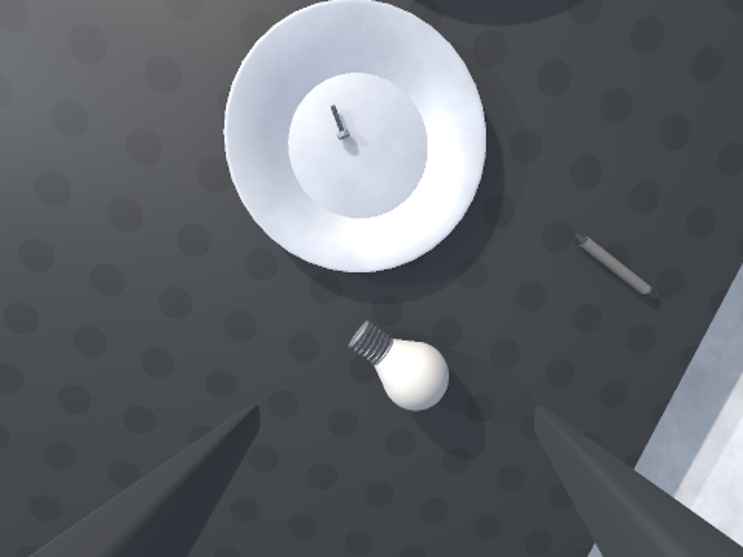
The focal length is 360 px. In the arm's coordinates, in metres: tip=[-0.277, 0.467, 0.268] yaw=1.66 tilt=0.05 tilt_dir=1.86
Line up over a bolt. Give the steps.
Bolt: at (342, 132)
Where the gripper would land: (388, 293)
Error right in the picture ≈ -0.035 m
Error up in the picture ≈ 0.127 m
Picture right, in the arm's axes = (cos(yaw), sin(yaw)) = (cos(1.66), sin(1.66)) = (-0.089, 0.996)
Picture up, in the arm's axes = (-sin(yaw), cos(yaw)) = (-0.996, -0.089)
Move = error right × picture right + error up × picture up = -0.035 × (-0.089, 0.996) + 0.127 × (-0.996, -0.089) = (-0.123, -0.046) m
New position = tip + move = (-0.277, 0.467) + (-0.123, -0.046) = (-0.400, 0.421) m
Length of the move = √((-0.123)² + (-0.046)²) = 0.131 m
Lined up before the move (within 0.02 m)? 0.131 ≥ 0.02, so no
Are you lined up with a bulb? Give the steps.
Bulb: at (404, 367)
Where the gripper would land: (388, 293)
Error right in the picture ≈ 0.012 m
Error up in the picture ≈ -0.047 m
Picture right, in the arm's axes = (cos(yaw), sin(yaw)) = (cos(1.66), sin(1.66)) = (-0.089, 0.996)
Picture up, in the arm's axes = (-sin(yaw), cos(yaw)) = (-0.996, -0.089)
Move = error right × picture right + error up × picture up = 0.012 × (-0.089, 0.996) + (-0.047) × (-0.996, -0.089) = (0.046, 0.016) m
New position = tip + move = (-0.277, 0.467) + (0.046, 0.016) = (-0.231, 0.483) m
Length of the move = √(0.046² + 0.016²) = 0.049 m
Lined up (within 0.02 m)? 0.049 ≥ 0.02, so no
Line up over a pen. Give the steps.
Pen: at (616, 266)
Where the gripper would land: (388, 293)
Error right in the picture ≈ 0.192 m
Error up in the picture ≈ 0.024 m
Picture right, in the arm's axes = (cos(yaw), sin(yaw)) = (cos(1.66), sin(1.66)) = (-0.089, 0.996)
Picture up, in the arm's axes = (-sin(yaw), cos(yaw)) = (-0.996, -0.089)
Move = error right × picture right + error up × picture up = 0.192 × (-0.089, 0.996) + 0.024 × (-0.996, -0.089) = (-0.041, 0.189) m
New position = tip + move = (-0.277, 0.467) + (-0.041, 0.189) = (-0.318, 0.656) m
Length of the move = √((-0.041)² + 0.189²) = 0.193 m
Lined up before the move (within 0.02 m)? 0.193 ≥ 0.02, so no
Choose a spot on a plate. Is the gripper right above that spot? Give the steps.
Plate: at (386, 150)
Where the gripper would land: (388, 293)
Error right in the picture ≈ -0.003 m
Error up in the picture ≈ 0.116 m
Picture right, in the arm's axes = (cos(yaw), sin(yaw)) = (cos(1.66), sin(1.66)) = (-0.089, 0.996)
Picture up, in the arm's axes = (-sin(yaw), cos(yaw)) = (-0.996, -0.089)
Move = error right × picture right + error up × picture up = -0.003 × (-0.089, 0.996) + 0.116 × (-0.996, -0.089) = (-0.115, -0.013) m
New position = tip + move = (-0.277, 0.467) + (-0.115, -0.013) = (-0.392, 0.454) m
Length of the move = √((-0.115)² + (-0.013)²) = 0.116 m
Lined up (within 0.02 m)? 0.116 ≥ 0.02, so no
